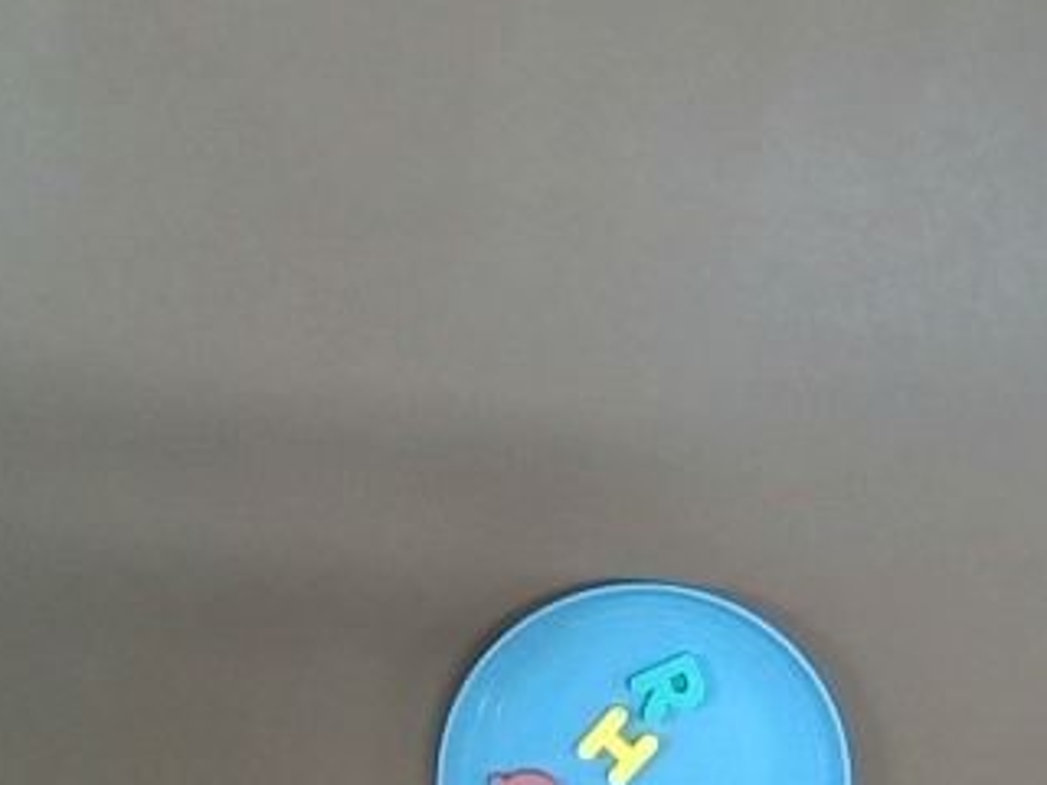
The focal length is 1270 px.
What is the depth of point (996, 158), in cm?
59.5
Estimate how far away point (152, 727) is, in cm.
63.0
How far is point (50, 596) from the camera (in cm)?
62.5
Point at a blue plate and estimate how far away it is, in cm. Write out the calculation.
Pixel: (646, 776)
Endpoints: (440, 783), (849, 783)
Span in the image = 849 - 440 = 409 px
Physical span ~ 19.6 cm
Depth = focal length * physical span / span in the image = 1270 * 19.6 / 409 = 60.9 cm
